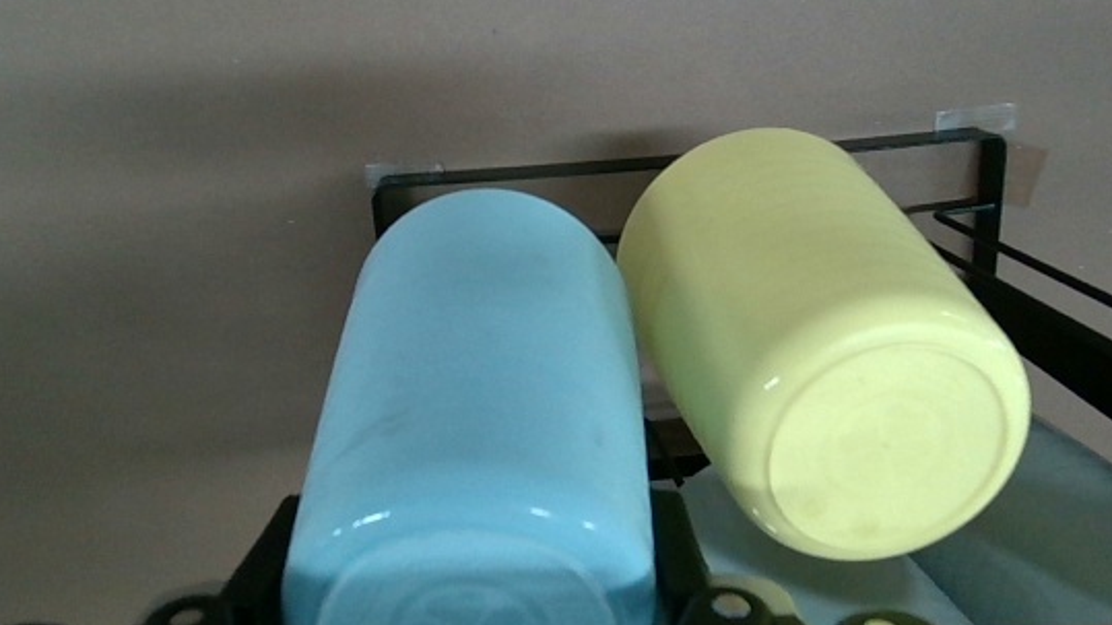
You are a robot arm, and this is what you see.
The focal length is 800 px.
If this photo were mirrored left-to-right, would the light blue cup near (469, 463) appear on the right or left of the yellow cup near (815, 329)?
Right
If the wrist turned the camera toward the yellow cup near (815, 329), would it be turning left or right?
Right
